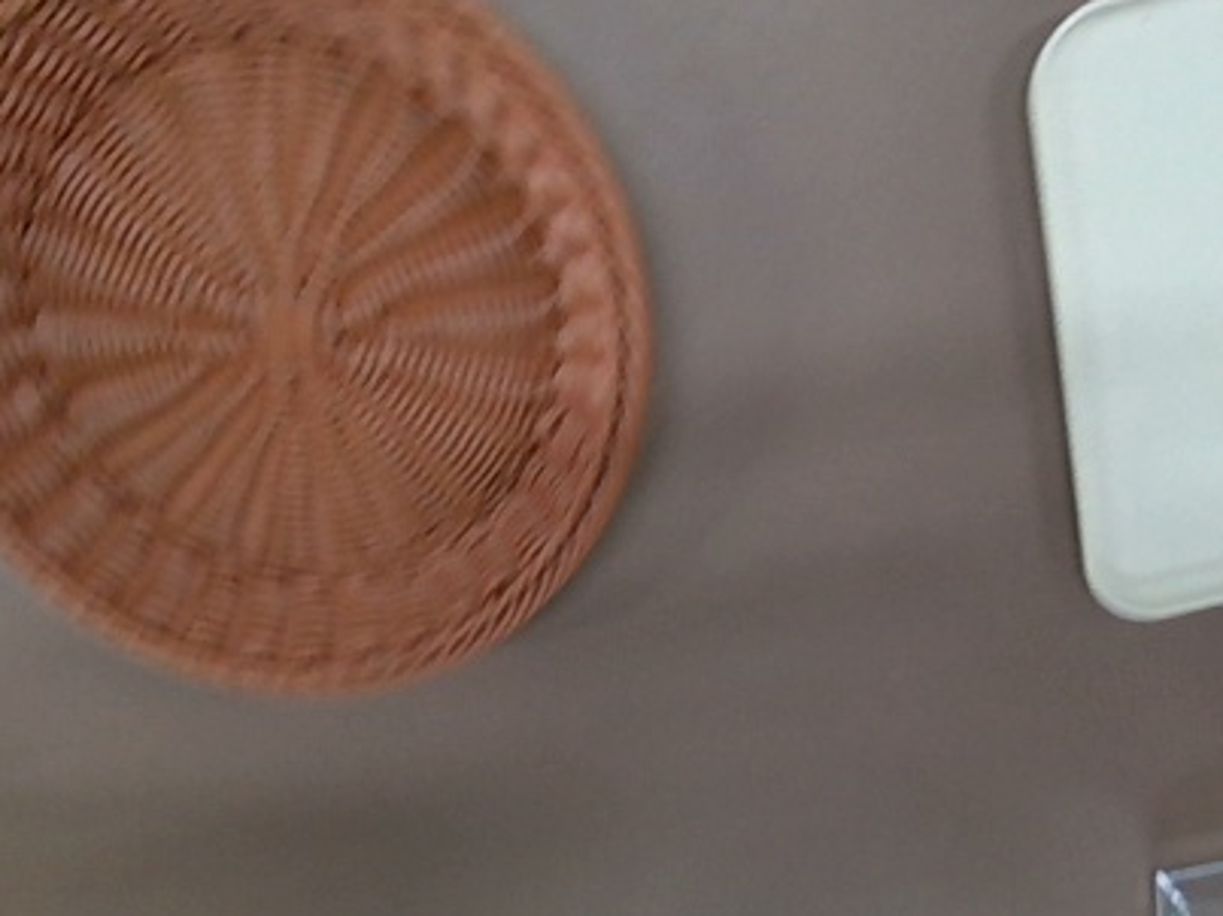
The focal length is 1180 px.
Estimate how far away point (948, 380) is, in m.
0.516
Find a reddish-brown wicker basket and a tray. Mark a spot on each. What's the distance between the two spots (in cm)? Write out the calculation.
Reddish-brown wicker basket: pixel (259, 289), depth ≈ 47.6 cm
Tray: pixel (1221, 347), depth ≈ 51.3 cm
Offset in the image plane ≈ 40.8 cm
Depth offset = 51.3 - 47.6 = 3.7 cm
Distance = sqrt(offset in the image plane^2 + depth offset^2) = sqrt(40.8^2 + 3.7^2) = 41.0 cm
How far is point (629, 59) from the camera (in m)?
0.463
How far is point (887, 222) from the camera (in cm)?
49.0
